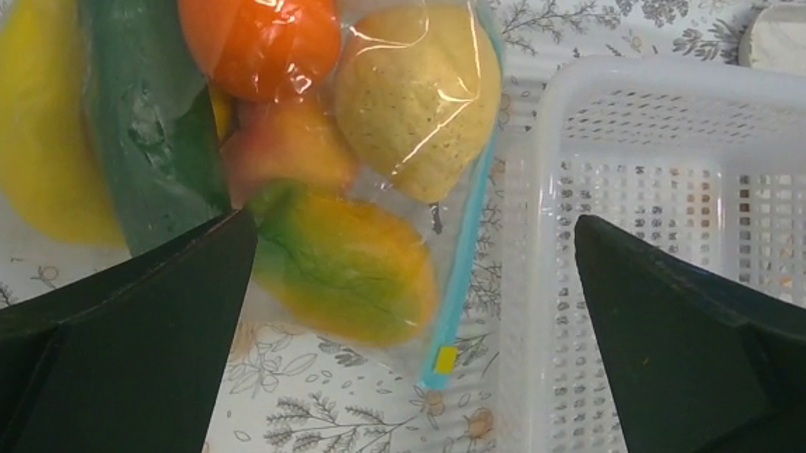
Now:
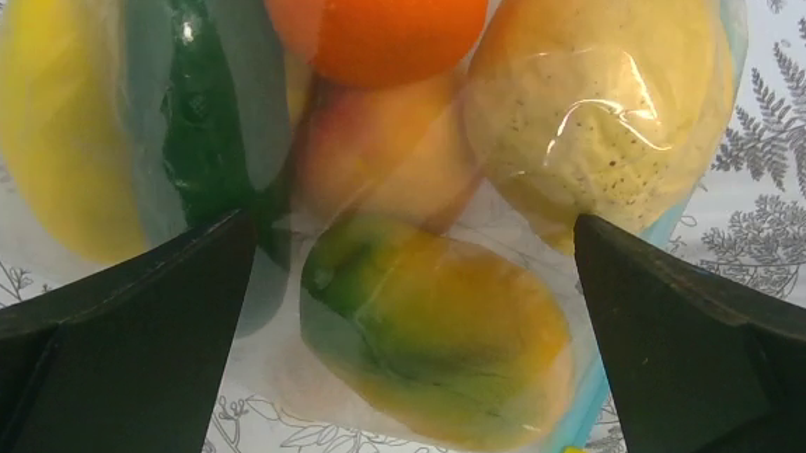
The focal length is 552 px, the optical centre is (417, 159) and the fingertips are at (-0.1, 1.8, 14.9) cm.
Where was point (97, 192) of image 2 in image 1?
[71, 188]
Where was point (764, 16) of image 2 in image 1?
[550, 45]
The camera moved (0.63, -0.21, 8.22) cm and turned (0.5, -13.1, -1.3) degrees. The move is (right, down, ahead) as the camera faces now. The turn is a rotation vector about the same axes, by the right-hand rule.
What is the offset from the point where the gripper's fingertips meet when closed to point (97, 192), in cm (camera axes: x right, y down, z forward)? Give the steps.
In image 1: (71, 188)
Lens distortion: small
With the camera's turn undone = (71, 188) rotated by (-0.5, 13.1, 1.3) degrees = (227, 184)
Disparity in x = 227 - 97 = 130 px
Pixels from centre = 227 - 417 = -190 px
Depth = (focal length × move right - pixels from centre × move ahead) / disparity = (552 × 0.63 - (-190) × 8.22) / 130 = (347.76 - (-1561.8)) / 130 = 1909.56 / 130 = 14.7 cm
Right of the camera = (x - centre x) × depth / focal length = (97 - 417) × 14.7 / 552 = -8.5 cm
Down from the camera = (y - centre y) × depth / focal length = (192 - 159) × 14.7 / 552 = 0.9 cm
From the fingertips = (right, down, depth) - fingertips = (-8.5, 0.9, 14.7) - (-0.1, 1.8, 14.9) = (-8.4, -0.9, -0.2) cm
Between the fingers? no
